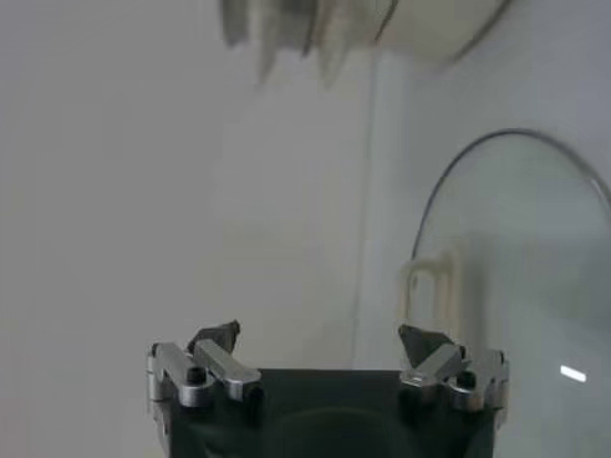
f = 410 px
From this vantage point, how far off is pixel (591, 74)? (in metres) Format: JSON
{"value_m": 0.236}
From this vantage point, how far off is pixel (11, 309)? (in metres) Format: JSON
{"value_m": 0.613}
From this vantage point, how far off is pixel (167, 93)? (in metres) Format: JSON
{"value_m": 0.660}
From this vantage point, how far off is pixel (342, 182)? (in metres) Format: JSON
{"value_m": 0.693}
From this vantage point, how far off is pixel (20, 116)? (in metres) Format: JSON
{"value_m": 0.623}
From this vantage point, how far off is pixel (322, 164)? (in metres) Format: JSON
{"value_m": 0.690}
